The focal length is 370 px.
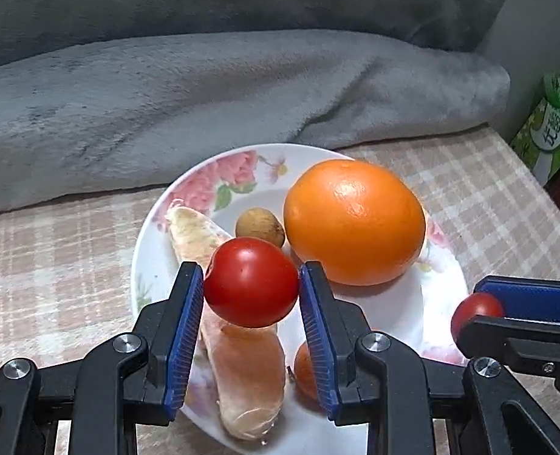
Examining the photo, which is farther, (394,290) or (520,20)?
(520,20)

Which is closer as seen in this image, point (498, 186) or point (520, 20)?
point (498, 186)

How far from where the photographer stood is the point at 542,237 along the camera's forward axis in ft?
0.982

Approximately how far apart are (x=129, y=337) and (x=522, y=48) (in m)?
0.578

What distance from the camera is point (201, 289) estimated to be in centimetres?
11.9

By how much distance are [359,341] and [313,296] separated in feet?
0.079

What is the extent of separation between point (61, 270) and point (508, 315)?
22.2 centimetres

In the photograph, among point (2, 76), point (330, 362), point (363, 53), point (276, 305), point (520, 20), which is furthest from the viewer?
point (520, 20)

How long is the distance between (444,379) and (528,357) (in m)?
0.053

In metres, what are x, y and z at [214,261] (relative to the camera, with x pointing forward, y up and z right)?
(0.123, -0.012, -0.022)

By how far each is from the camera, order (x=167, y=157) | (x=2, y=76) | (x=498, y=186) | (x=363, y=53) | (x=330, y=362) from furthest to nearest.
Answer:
(x=498, y=186) → (x=363, y=53) → (x=167, y=157) → (x=2, y=76) → (x=330, y=362)

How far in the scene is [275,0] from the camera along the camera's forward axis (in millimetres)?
214

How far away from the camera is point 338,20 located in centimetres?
25.1

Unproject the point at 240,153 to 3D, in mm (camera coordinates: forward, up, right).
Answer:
(211, 42, -22)

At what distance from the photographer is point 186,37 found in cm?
19.7

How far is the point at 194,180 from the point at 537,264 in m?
0.297

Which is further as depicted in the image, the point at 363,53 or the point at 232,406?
the point at 363,53

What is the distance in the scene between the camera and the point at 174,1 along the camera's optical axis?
0.184m

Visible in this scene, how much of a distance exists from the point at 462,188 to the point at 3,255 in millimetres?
350

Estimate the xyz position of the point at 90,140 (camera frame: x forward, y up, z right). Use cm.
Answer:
(17.9, 4.5, -10.2)

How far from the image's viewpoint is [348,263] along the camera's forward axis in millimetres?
176

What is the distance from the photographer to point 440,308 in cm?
19.6

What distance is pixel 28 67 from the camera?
15.4cm
